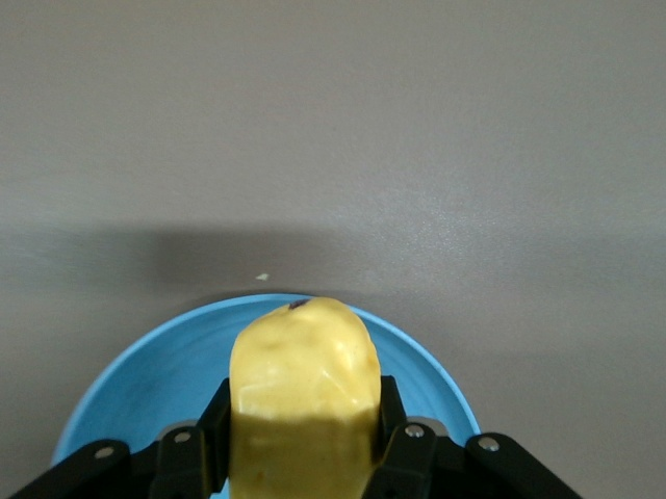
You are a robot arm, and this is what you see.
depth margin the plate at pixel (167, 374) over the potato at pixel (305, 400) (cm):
6.9
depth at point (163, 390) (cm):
19.5
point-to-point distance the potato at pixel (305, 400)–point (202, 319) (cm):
7.7
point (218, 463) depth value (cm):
12.2
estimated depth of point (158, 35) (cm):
19.5
